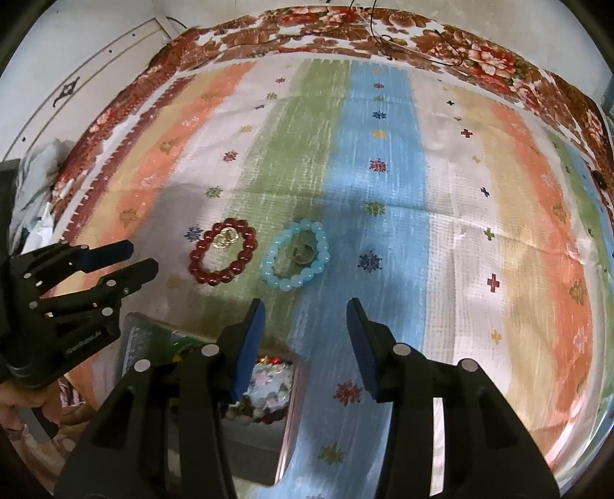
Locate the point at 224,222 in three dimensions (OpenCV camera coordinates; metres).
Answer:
(-0.090, -0.029, 0.245)

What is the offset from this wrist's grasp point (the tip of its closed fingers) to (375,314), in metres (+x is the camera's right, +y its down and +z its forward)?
(0.058, 0.020, 0.063)

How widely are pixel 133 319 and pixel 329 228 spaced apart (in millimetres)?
197

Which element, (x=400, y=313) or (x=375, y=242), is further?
(x=375, y=242)

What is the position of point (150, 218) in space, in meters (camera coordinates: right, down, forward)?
(-0.205, -0.039, 0.258)

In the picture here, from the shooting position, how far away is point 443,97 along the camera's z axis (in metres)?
0.326

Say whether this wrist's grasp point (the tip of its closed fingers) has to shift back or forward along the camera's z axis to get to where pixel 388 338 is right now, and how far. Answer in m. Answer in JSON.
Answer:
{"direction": "back", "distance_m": 0.042}

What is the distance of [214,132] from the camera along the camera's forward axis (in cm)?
31.7

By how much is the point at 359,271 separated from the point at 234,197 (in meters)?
0.161

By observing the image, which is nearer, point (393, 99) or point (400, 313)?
point (400, 313)

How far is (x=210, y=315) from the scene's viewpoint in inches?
8.08

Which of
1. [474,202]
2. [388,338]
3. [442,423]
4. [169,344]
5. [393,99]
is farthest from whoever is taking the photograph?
[393,99]

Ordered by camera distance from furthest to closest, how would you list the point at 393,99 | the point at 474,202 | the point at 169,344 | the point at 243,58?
the point at 243,58, the point at 393,99, the point at 474,202, the point at 169,344

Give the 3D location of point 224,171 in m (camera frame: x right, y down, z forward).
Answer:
(-0.105, -0.098, 0.278)

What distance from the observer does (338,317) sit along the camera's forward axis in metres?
0.195

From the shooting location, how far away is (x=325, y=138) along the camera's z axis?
284 mm

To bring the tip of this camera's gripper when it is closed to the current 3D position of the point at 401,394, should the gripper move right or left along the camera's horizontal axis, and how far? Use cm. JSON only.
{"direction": "right", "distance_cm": 2.8}

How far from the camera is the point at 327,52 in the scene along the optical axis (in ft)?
1.392

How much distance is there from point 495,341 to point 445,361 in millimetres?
64

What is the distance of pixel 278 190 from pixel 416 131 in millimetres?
216

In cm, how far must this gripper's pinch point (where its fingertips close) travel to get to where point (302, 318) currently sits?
7.3

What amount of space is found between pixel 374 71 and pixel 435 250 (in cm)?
39.8

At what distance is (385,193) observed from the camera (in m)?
0.243

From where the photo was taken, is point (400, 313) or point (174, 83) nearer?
point (400, 313)

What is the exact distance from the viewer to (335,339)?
0.615ft

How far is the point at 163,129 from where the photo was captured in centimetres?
35.1

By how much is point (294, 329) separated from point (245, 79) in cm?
48.4
